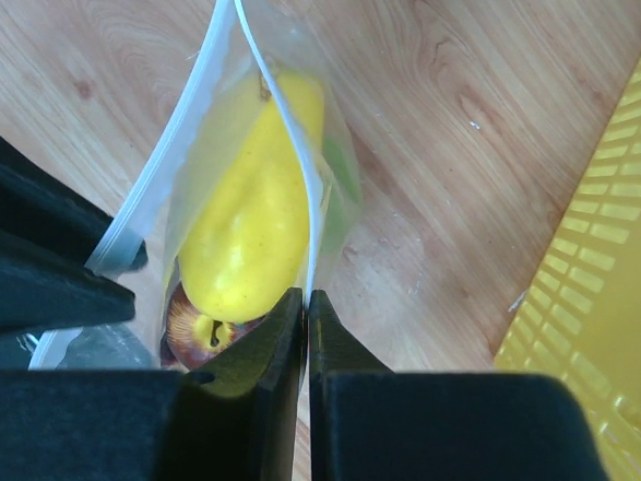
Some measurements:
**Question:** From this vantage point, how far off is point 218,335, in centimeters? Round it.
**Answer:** 22 cm

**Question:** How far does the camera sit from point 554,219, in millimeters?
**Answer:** 358 mm

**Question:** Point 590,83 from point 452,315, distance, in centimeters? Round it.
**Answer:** 22 cm

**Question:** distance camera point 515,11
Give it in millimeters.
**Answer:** 335 mm

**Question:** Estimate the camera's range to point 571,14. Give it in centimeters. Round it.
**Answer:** 33 cm

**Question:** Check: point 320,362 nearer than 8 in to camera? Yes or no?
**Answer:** yes

